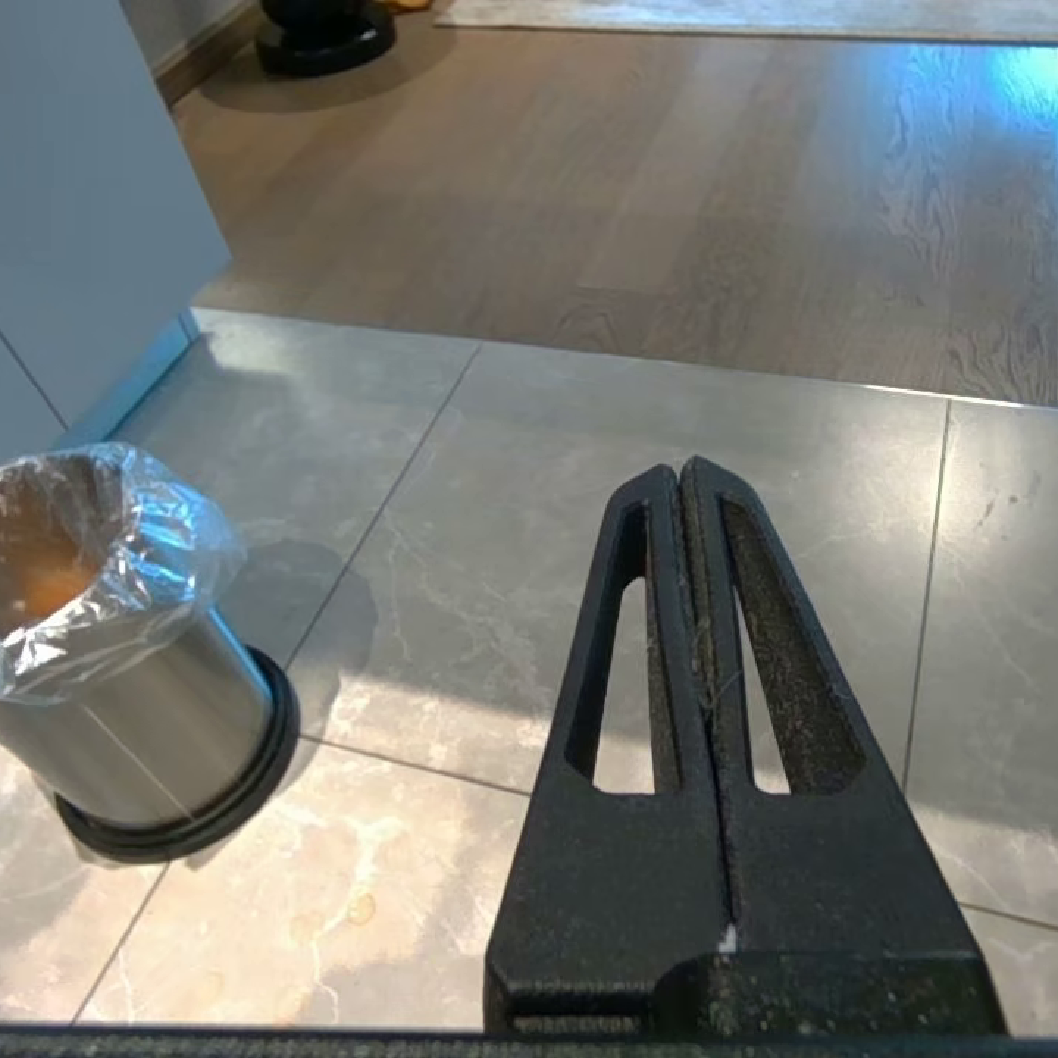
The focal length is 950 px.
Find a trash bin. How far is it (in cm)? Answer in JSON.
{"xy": [49, 578], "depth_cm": 77.3}
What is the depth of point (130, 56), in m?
1.008
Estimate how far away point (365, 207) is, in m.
1.462
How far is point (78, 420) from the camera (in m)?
1.053
